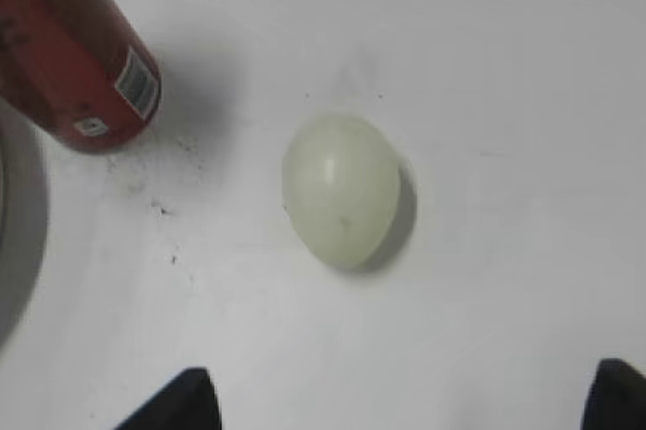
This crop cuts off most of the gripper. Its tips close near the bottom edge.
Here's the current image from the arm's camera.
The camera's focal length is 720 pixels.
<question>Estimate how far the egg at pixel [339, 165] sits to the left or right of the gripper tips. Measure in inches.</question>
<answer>left 0.8 inches</answer>
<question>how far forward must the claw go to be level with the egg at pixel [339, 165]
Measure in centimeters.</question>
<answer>15.6 centimeters</answer>
